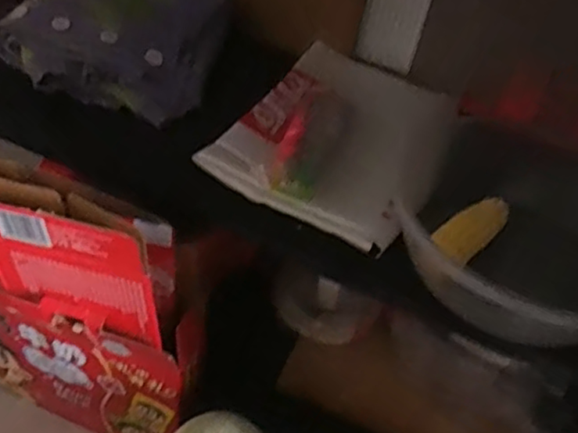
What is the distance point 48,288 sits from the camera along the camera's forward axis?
0.718 meters

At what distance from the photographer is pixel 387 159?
765 mm

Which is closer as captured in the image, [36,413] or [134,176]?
[134,176]

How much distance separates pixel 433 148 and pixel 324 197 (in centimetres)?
16.5

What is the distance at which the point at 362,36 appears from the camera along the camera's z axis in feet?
3.047

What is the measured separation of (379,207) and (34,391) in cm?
58.9

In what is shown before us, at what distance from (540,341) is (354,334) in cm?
39.0

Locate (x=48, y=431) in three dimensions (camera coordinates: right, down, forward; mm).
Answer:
(-369, 330, 958)

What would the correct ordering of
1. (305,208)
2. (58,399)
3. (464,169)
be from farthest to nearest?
1. (58,399)
2. (464,169)
3. (305,208)

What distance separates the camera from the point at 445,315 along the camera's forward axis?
2.858ft

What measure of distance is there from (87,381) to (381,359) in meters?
0.445

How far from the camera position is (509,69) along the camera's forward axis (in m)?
0.858

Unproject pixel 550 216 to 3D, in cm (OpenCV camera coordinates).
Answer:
(29.0, 0.0, 70.5)

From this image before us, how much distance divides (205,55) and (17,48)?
0.250 m

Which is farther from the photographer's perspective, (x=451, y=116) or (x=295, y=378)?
(x=295, y=378)

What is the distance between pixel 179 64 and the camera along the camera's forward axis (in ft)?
2.789

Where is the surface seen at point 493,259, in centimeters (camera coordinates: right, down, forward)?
(23.8, 5.0, 73.8)

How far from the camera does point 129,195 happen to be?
2.756 feet

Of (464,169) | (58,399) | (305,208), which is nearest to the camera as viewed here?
(305,208)

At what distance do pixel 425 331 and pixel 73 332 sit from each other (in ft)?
1.531

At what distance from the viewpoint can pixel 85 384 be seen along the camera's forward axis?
34.05 inches

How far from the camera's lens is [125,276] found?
65.9cm

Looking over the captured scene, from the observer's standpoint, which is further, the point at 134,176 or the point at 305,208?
the point at 134,176
